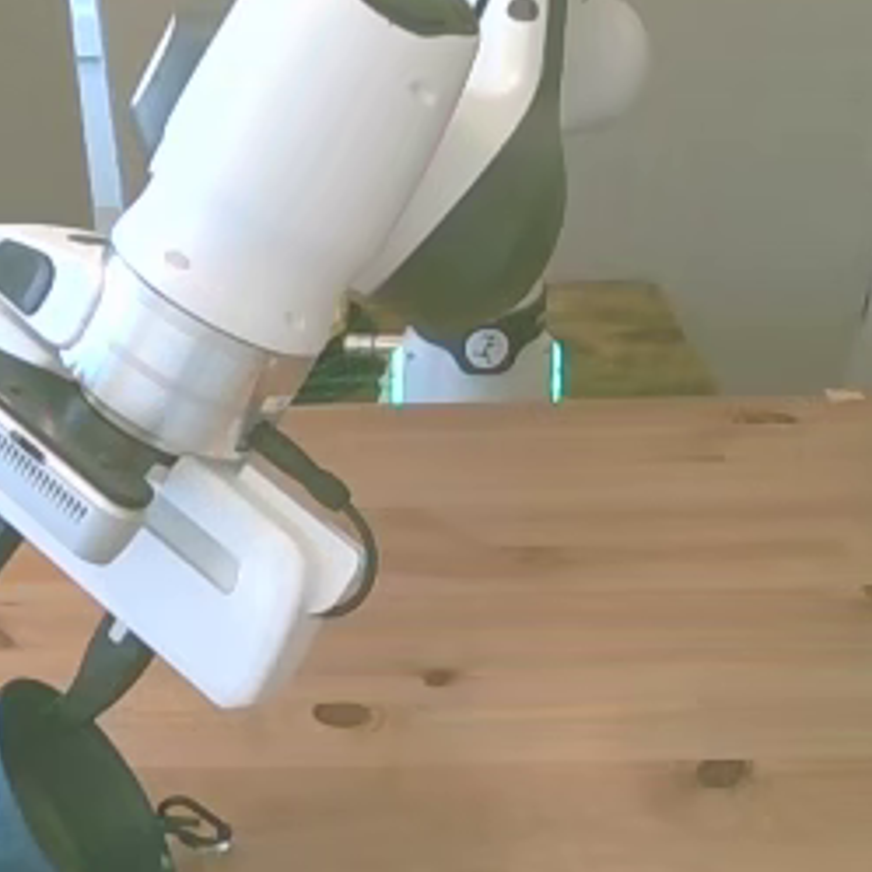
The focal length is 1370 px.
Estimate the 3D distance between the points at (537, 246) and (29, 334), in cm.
20.2
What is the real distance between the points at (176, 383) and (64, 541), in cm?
9.2
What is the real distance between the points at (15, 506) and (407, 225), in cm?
18.7
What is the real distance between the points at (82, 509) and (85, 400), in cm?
4.4
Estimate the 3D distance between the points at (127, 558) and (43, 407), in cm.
6.7
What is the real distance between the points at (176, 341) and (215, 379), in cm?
1.9
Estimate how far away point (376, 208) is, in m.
0.45
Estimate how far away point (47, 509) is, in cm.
52.8
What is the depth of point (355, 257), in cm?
46.5
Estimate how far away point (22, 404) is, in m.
0.53
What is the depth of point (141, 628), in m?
0.52
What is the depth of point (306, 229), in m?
0.45
